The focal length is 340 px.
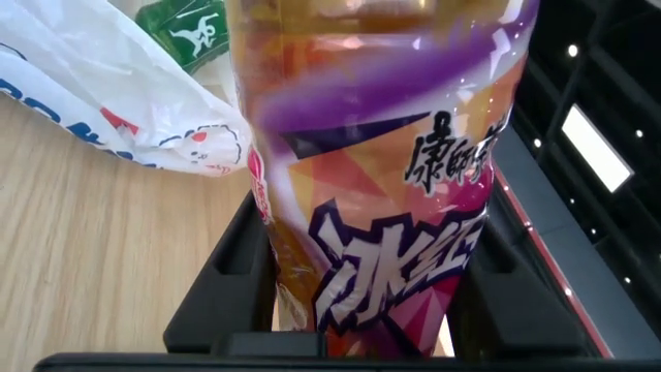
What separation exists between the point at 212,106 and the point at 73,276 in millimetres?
124

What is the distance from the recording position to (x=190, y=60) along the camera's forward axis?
0.292m

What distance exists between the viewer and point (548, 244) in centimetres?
176.7

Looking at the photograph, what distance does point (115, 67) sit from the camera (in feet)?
0.590

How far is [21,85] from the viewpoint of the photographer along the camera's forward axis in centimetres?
14.5

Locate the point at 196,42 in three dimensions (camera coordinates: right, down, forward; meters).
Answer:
(-0.113, -0.122, 0.280)

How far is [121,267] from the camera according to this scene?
0.643 ft

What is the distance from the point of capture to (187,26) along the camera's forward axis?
0.895 ft

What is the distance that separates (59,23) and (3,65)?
0.111 ft

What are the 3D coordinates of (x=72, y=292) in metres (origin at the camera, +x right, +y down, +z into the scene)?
(-0.130, 0.052, 0.167)

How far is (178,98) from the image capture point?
8.31 inches

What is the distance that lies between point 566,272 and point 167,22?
204.9 centimetres

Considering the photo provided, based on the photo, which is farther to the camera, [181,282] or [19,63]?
[181,282]

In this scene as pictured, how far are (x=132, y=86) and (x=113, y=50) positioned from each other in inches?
1.06

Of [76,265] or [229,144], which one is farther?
[229,144]

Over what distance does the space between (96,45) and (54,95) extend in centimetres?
3.3

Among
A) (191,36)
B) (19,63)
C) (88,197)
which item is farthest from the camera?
(191,36)

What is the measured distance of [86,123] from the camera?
170mm

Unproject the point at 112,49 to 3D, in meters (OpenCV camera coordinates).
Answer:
(-0.113, -0.072, 0.171)

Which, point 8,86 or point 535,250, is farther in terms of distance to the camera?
point 535,250

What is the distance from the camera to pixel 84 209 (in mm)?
189

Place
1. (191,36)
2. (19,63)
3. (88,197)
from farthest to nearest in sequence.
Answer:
(191,36)
(88,197)
(19,63)

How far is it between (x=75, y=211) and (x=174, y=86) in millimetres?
89
